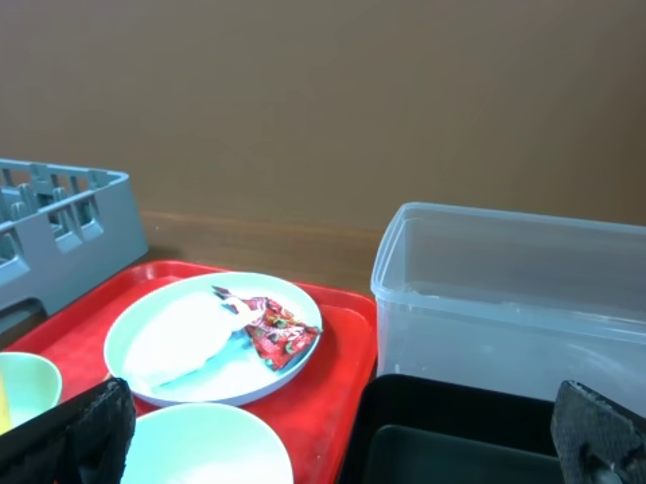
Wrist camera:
Estimate the distance between the camera and point (155, 183). [centimeters] No need to be exact.
69 cm

Estimate depth: point (154, 53). [centimeters] No need to be exact.
60 cm

how far apart point (155, 183) and point (147, 100)
[centimeters] No need to be exact.
13 cm

Point (174, 62) and point (330, 242): distance? [centimeters] No need to be exact.
32 cm

Depth order question: does point (174, 62) come after point (104, 264) going away from the camera? (Y/N)
Y

Between point (154, 53) and point (104, 264), how far is it? [centimeters] No need to be exact.
30 cm

